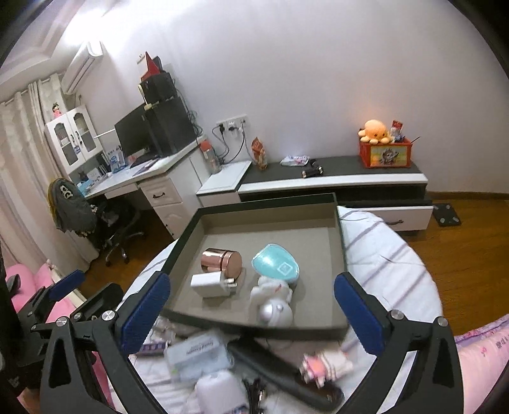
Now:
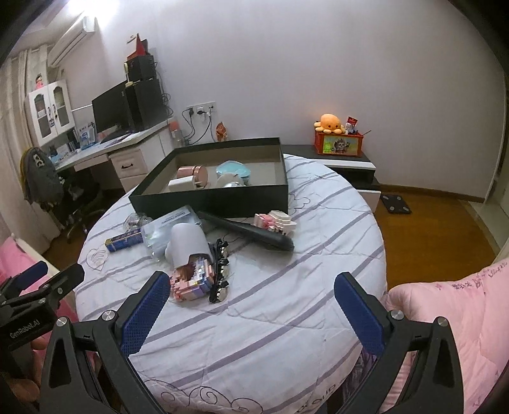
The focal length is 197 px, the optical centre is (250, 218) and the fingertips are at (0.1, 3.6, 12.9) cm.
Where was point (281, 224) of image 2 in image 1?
[333, 372]
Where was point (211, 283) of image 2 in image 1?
out of view
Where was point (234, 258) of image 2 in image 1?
[273, 402]
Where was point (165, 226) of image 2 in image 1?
[190, 359]
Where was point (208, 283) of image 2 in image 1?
out of view
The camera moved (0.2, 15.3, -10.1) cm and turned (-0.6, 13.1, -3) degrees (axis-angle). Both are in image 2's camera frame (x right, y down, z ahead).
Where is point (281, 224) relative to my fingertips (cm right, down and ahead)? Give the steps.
Same point in image 1: (333, 372)
Lens distortion: too large to triangulate
Estimated depth ≈ 25.8 cm
Right of the camera = (x − centre x) × depth ÷ focal length = (281 − 250) × 25.8 ÷ 197 = 4.1 cm
Down from the camera = (y − centre y) × depth ÷ focal length = (224 − 218) × 25.8 ÷ 197 = 0.8 cm
From the fingertips = (right, down, depth) − fingertips = (4.1, 0.8, 25.8) − (0.1, 3.6, 12.9) = (4.0, -2.8, 12.9) cm
Would closing now pinch that exact spot? no
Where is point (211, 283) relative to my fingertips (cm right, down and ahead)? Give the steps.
Same point in image 1: out of view, so can't triangulate
Estimated depth ≈ 21.1 cm
Right of the camera ≈ -4.5 cm
Down from the camera ≈ 7.3 cm
From the fingertips = (right, down, depth) − fingertips = (-4.5, 7.3, 21.1) − (0.1, 3.6, 12.9) = (-4.6, 3.7, 8.2) cm
Would closing now pinch that exact spot? no
